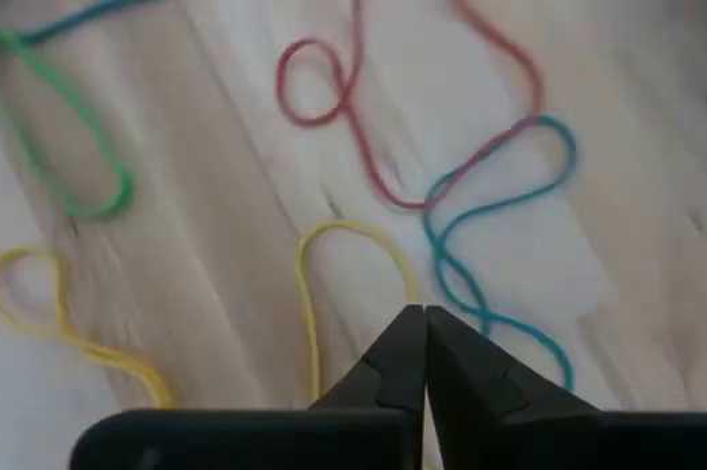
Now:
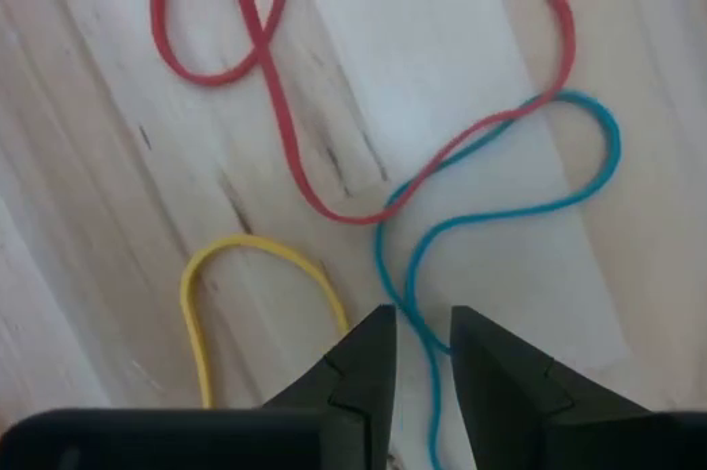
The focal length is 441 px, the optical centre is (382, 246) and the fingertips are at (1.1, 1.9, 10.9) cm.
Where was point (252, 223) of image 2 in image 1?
[341, 211]
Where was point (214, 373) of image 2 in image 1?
[319, 326]
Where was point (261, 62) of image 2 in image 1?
[345, 109]
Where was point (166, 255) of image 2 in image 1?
[284, 237]
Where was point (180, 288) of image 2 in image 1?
[294, 260]
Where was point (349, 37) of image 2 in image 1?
[400, 91]
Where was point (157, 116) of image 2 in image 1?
[277, 147]
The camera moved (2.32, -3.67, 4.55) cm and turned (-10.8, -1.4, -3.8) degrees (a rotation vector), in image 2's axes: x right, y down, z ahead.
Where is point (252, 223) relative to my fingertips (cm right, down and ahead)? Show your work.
Same point in image 1: (341, 211)
Lens distortion: small
Without the rotation = (341, 211) rotated by (10.8, 1.4, 3.8) degrees = (356, 123)
Disparity in x = 356 - 252 = 104 px
Pixels from centre = 356 - 382 = -26 px
Depth = (focal length · move right - pixels from centre · move ahead) / disparity = (441 · 2.32 - (-26) · 4.55) / 104 = (1023.12 - (-118.3)) / 104 = 1141.42 / 104 = 11.0 cm
Right of the camera = (x - centre x) · depth / focal length = (252 - 382) · 11.0 / 441 = -3.2 cm
Down from the camera = (y - centre y) · depth / focal length = (223 - 246) · 11.0 / 441 = -0.6 cm
Offset = (right, down, depth) - fingertips = (-3.2, -0.6, 11.0) - (1.1, 1.9, 10.9) = (-4.3, -2.5, 0.1) cm
Between the fingers? no
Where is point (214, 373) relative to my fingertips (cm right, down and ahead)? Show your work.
Same point in image 1: (319, 326)
Lens distortion: small
Without the rotation = (319, 326) rotated by (10.8, 1.4, 3.8) degrees = (329, 238)
Disparity in y = 238 - 373 = -135 px
Pixels from centre = 238 - 246 = -8 px
Depth = (focal length · move down - pixels from centre · move ahead) / disparity = (441 · (-3.67) - (-8) · 4.55) / (-135) = (-1618.47 - (-36.4)) / (-135) = -1582.07 / (-135) = 11.7 cm
Right of the camera = (x - centre x) · depth / focal length = (214 - 382) · 11.7 / 441 = -4.5 cm
Down from the camera = (y - centre y) · depth / focal length = (373 - 246) · 11.7 / 441 = 3.4 cm
Offset = (right, down, depth) - fingertips = (-4.5, 3.4, 11.7) - (1.1, 1.9, 10.9) = (-5.6, 1.5, 0.8) cm
Between the fingers? no
